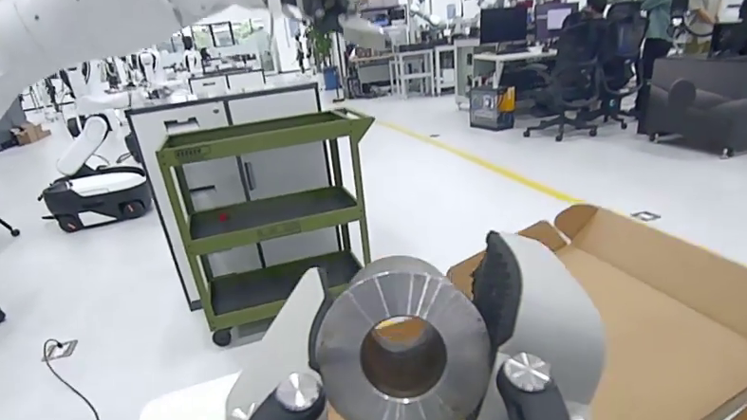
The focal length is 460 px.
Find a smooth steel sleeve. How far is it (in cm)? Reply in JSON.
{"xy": [393, 386], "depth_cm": 10.8}
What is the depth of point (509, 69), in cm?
397.9
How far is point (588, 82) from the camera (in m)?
3.557
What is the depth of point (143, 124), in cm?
164.8
